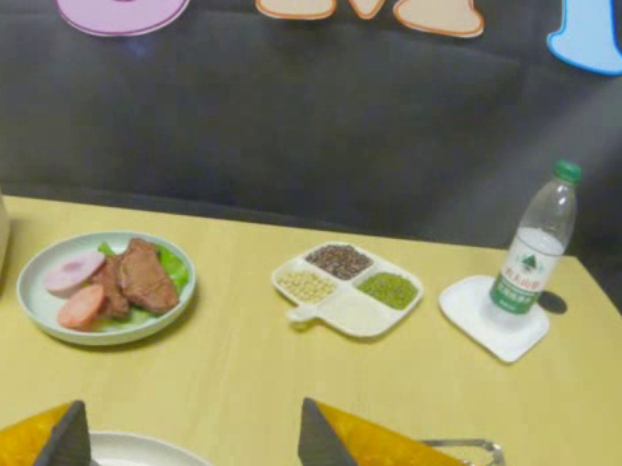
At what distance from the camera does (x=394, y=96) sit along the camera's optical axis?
0.636 metres

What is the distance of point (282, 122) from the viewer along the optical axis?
0.667 m

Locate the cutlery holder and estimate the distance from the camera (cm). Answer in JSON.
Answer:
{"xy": [467, 450], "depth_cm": 33.4}

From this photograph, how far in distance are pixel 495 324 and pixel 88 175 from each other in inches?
28.37

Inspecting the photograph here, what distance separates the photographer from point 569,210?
1.352 feet

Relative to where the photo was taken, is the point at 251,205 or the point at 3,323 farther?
the point at 251,205

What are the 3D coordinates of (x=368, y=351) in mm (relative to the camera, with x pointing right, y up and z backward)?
(65, -140, -440)

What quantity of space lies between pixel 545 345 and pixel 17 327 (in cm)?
61.4

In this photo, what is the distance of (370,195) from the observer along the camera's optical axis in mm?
724

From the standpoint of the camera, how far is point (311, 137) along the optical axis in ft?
2.226

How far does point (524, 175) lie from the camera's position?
67.7 cm

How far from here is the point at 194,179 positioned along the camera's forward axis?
725 mm

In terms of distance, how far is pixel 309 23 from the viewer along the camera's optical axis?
0.583 m

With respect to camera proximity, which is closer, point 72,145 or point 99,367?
point 99,367

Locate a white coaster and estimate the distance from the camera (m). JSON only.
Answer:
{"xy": [493, 328], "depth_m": 0.478}

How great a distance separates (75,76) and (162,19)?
19.5 centimetres

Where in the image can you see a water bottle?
(534,248)

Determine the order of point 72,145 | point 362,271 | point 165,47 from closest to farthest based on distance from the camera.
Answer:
point 362,271
point 165,47
point 72,145

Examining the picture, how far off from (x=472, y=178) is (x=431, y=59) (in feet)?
0.751

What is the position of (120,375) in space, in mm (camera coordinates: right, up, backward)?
(-173, -155, -360)
